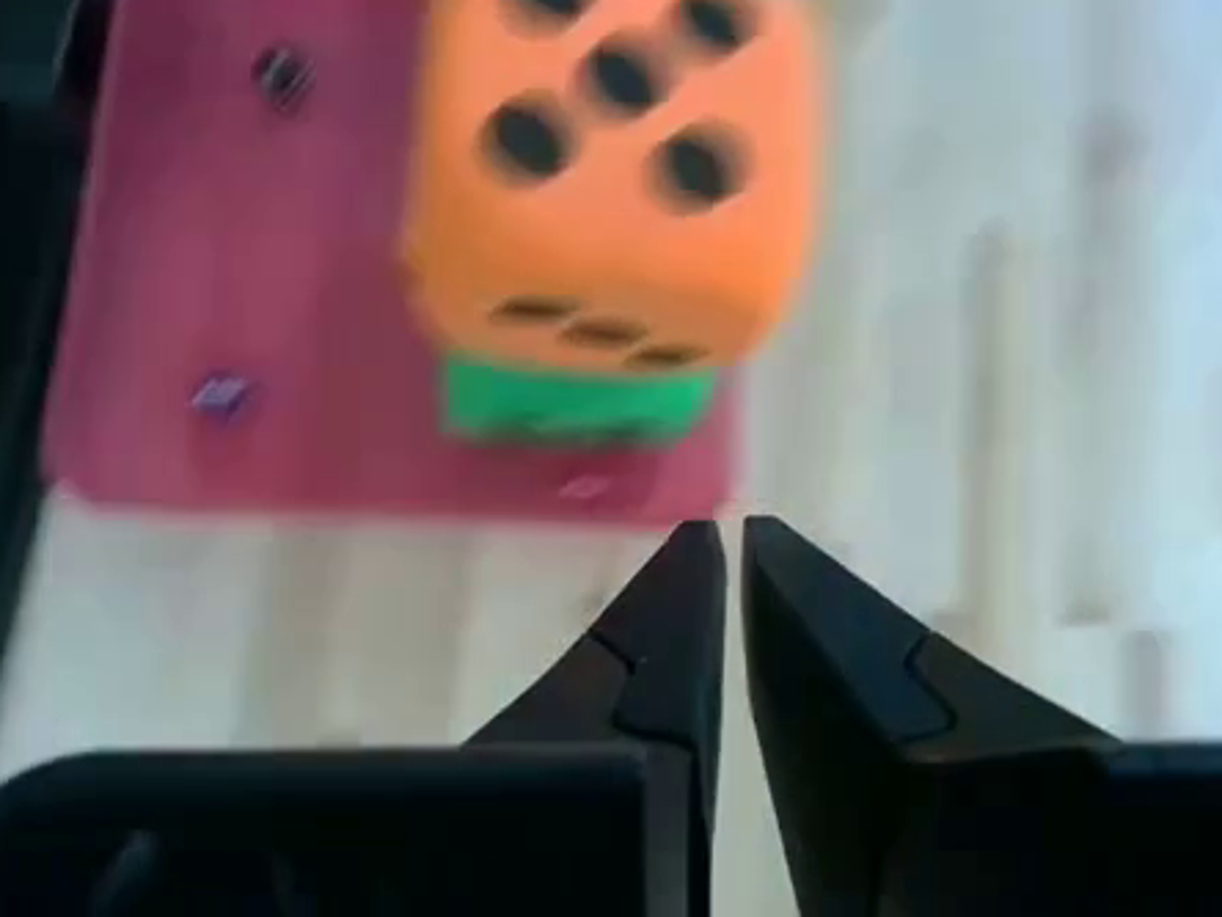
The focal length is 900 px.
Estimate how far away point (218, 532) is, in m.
0.29
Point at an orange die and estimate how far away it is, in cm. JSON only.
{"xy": [609, 205], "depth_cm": 16.5}
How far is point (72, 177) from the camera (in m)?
0.31
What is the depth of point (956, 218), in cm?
36.0
